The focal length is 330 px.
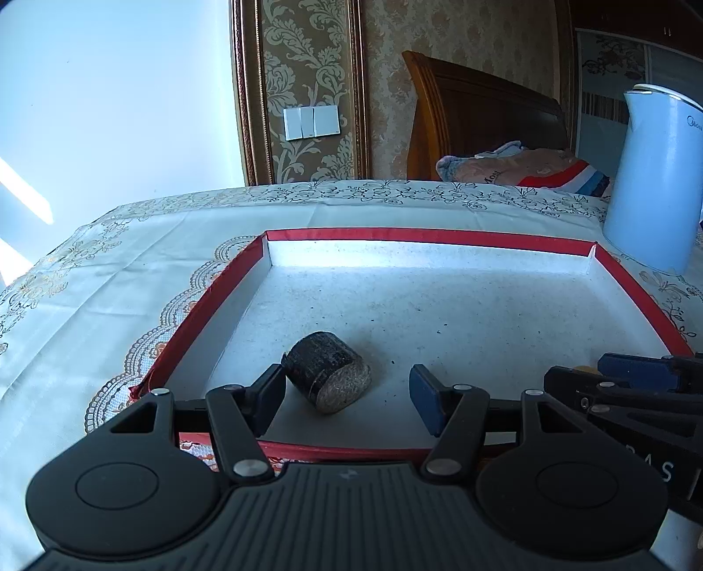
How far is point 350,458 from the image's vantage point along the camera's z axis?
11.0 centimetres

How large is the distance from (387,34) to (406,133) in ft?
1.280

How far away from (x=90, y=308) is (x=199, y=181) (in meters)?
0.605

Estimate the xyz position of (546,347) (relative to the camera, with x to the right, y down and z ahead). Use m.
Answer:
(0.133, 0.037, 0.188)

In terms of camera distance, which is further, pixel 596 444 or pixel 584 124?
pixel 584 124

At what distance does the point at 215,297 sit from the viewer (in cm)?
20.9

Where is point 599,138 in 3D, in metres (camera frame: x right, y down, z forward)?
(2.550, -1.560, 2.308)

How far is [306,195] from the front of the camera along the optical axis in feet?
1.618

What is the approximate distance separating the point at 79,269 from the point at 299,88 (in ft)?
2.330

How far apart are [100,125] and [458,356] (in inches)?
34.03

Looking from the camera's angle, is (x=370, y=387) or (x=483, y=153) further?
(x=483, y=153)

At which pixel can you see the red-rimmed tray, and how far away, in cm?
(430, 237), 26.9 cm

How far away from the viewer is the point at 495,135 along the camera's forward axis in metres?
1.269

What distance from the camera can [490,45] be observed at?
120.9cm

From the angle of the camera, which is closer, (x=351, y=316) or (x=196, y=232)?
(x=351, y=316)

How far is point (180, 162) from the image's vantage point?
711 mm

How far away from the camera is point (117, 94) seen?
1.740 feet

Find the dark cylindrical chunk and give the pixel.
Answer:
(327, 376)

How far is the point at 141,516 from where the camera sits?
1.55 inches
